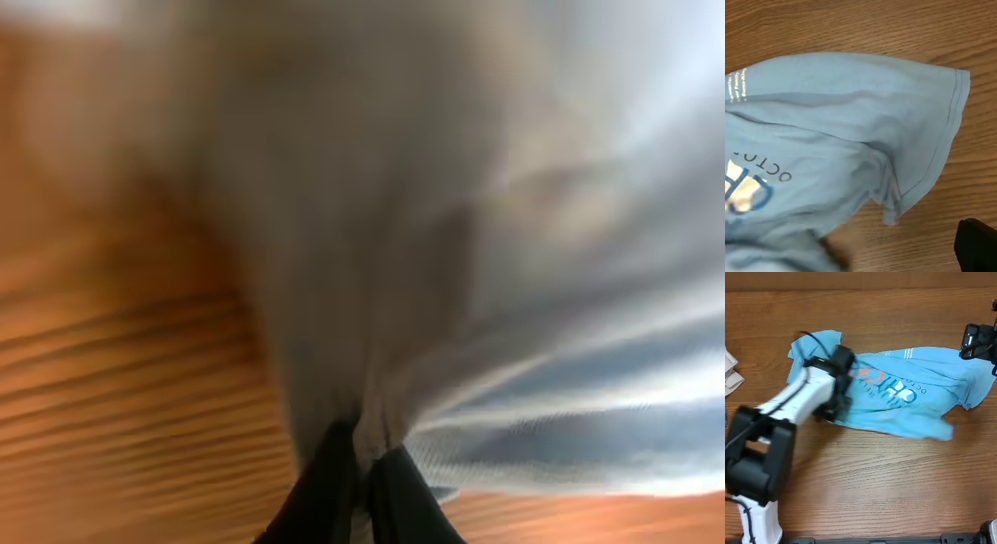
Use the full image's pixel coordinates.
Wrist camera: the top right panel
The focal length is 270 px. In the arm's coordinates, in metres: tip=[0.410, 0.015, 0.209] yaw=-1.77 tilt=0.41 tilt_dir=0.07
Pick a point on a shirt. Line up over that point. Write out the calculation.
Shirt: at (823, 128)
Where the gripper would land: (860, 159)
Offset right in the picture ~ -0.043 m
Offset up in the picture ~ 0.034 m
Picture right, in the arm's axes = (cos(yaw), sin(yaw)) = (cos(-1.77), sin(-1.77)) = (-0.198, -0.980)
Picture up, in the arm's axes = (-sin(yaw), cos(yaw)) = (0.980, -0.198)
Move = offset right * picture right + offset up * picture up = -0.043 * (-0.198, -0.980) + 0.034 * (0.980, -0.198) = (0.042, 0.035) m
Target = tip + move = (0.410, 0.015) + (0.042, 0.035) = (0.452, 0.050) m
Length of the move = sqrt(0.042**2 + 0.035**2) = 0.055 m
Lined up to begin with (within 0.02 m)? 0.055 >= 0.02, so no
